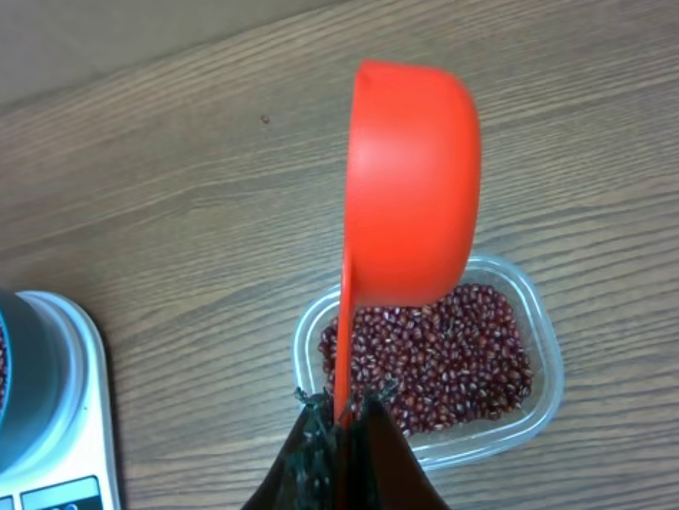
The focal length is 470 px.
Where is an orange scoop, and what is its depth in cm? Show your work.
Position in the image: (414, 125)
Edges: (344, 240), (470, 247)
Span in the image = √((470 - 344)² + (247 - 240)²) = 126 px
Real span ≈ 2.6 cm
Depth = focal length · real span / span in the image = 470 · 2.6 / 126 = 9.7 cm
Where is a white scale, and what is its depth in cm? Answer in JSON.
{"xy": [62, 479], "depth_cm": 35.4}
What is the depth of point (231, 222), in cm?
40.4
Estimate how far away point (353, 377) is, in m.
0.320
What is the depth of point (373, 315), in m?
0.327
